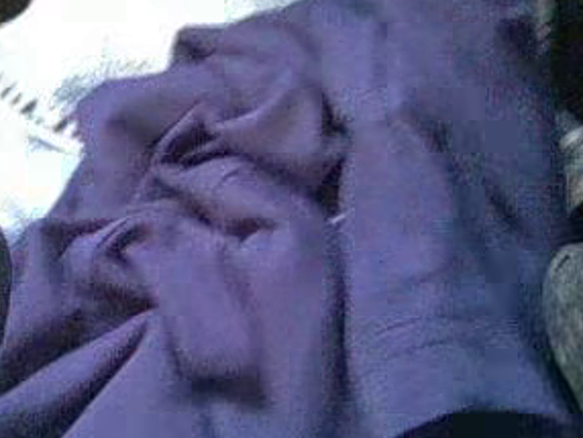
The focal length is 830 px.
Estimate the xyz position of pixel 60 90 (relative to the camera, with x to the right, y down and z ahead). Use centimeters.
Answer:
(-7.1, -3.9, 24.8)

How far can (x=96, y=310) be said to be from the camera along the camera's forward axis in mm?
189

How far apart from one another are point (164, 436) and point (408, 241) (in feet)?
0.202

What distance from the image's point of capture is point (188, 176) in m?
0.194

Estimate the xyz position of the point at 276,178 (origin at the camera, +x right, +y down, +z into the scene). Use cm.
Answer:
(-0.4, -0.9, 19.1)

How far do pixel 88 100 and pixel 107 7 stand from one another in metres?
0.050

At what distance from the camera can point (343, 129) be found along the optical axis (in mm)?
194

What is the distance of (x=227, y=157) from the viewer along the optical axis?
0.637 feet

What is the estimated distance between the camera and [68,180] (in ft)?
0.737

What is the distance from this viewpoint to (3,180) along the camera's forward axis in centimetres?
24.7

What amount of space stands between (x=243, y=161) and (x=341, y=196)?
24 mm

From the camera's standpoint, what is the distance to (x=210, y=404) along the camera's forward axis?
16.7 cm

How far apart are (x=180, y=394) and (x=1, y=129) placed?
123 mm

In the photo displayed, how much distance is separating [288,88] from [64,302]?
7.3 cm

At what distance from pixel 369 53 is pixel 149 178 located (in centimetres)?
6.1

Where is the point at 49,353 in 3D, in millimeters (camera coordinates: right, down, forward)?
(-55, 31, 188)

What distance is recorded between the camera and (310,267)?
17.1cm

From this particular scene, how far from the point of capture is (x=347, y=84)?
7.71 inches
